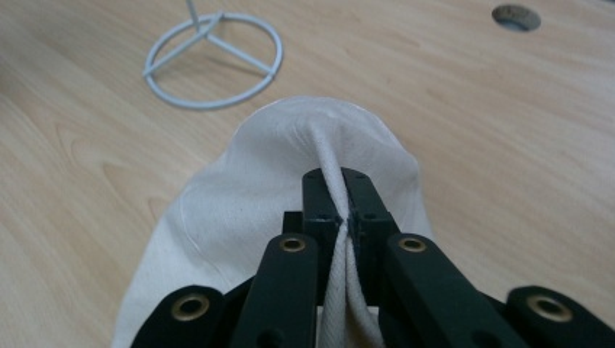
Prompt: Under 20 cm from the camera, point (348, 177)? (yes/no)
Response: yes

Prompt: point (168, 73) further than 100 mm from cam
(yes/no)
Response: yes

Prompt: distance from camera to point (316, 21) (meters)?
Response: 0.343 m, roughly.

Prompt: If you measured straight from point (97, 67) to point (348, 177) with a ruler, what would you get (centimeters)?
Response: roughly 32.4 cm

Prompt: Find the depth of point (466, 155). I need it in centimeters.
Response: I'd say 24.9 cm.

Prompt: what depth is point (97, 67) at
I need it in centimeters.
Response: Roughly 31.6 cm.

